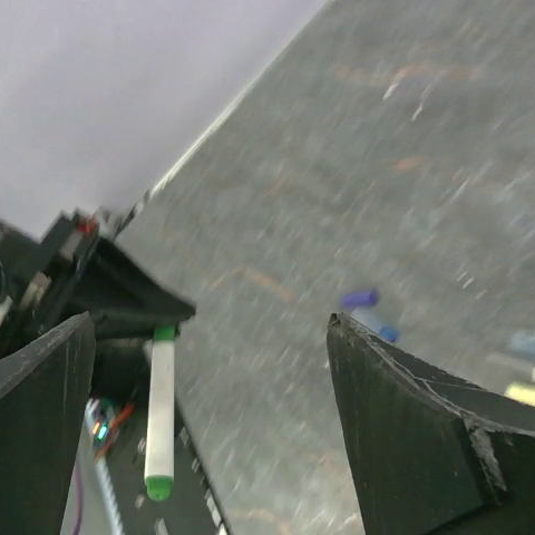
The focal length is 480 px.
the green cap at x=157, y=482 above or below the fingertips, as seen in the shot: below
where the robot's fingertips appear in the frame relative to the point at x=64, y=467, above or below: above
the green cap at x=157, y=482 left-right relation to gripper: left
